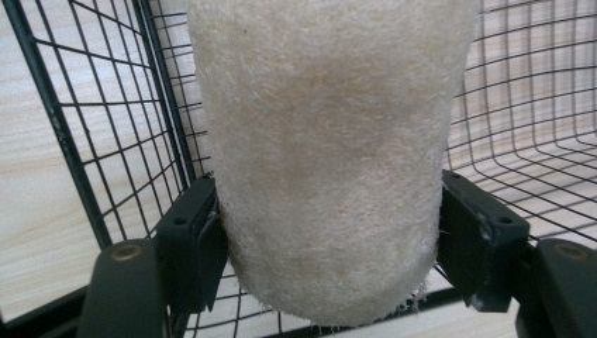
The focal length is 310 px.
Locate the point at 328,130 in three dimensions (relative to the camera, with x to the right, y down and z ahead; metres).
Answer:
(0.005, -0.006, 0.048)

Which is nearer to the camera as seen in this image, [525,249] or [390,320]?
[525,249]

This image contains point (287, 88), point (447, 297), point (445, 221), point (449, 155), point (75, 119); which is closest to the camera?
point (287, 88)

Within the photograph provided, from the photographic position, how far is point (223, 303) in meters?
0.171

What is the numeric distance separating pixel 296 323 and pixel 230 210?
0.465ft

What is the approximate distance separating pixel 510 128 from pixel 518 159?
0.020m

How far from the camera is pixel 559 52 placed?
0.548 feet

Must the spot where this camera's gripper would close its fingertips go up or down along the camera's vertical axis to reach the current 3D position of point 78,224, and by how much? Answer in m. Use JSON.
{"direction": "down", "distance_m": 0.020}

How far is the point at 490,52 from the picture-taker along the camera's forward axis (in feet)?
0.530

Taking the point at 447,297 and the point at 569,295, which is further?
the point at 447,297

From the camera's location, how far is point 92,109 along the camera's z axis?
13.9 centimetres

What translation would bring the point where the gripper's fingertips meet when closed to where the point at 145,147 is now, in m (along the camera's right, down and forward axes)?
(-0.083, -0.018, 0.032)

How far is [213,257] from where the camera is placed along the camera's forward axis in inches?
3.02

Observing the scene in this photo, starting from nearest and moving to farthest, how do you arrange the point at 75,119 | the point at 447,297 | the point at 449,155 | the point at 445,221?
1. the point at 445,221
2. the point at 75,119
3. the point at 449,155
4. the point at 447,297

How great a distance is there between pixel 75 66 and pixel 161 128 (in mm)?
45

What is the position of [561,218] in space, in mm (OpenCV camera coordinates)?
(166, 32, 192)

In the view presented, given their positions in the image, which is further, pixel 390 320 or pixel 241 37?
pixel 390 320

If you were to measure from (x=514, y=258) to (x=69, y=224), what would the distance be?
0.590 feet

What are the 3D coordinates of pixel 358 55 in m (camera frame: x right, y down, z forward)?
(0.009, -0.017, 0.044)

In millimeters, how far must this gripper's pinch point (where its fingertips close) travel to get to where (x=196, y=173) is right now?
71

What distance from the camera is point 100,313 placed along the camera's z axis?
4.9 centimetres

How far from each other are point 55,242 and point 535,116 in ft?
0.870

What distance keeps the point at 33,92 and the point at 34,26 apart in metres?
0.028

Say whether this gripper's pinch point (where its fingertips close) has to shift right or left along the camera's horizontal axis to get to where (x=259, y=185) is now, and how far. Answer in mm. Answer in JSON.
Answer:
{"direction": "left", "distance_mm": 17}

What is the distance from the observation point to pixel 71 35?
13.1cm

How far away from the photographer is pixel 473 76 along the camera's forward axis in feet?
0.535

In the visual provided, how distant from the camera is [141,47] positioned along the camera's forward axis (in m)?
0.137
